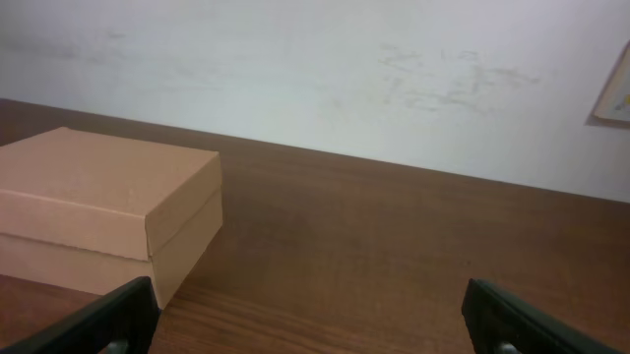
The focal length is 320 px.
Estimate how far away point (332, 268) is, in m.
0.35
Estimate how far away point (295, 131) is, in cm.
63.9
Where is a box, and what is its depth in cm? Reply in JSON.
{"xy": [112, 216], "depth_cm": 23.8}
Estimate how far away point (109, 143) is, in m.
0.34
